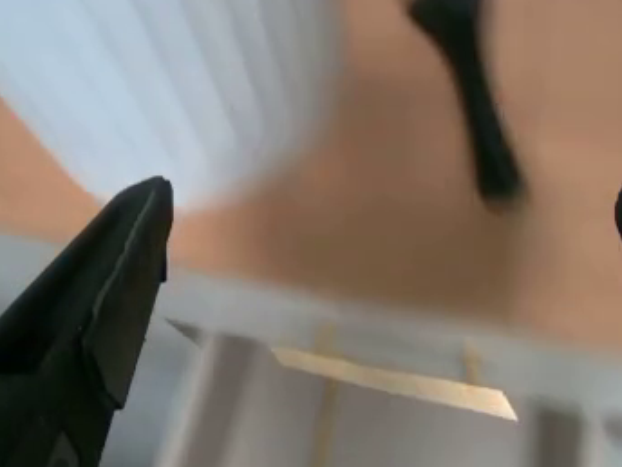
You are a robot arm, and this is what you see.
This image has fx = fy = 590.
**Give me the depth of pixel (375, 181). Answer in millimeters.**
~271 millimeters

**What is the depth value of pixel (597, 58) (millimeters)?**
~291 millimeters

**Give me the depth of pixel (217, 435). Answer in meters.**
~0.559 meters

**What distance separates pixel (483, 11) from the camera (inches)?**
~12.1 inches

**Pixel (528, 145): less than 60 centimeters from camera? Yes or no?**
yes

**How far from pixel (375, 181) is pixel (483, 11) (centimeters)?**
~11.9 centimeters

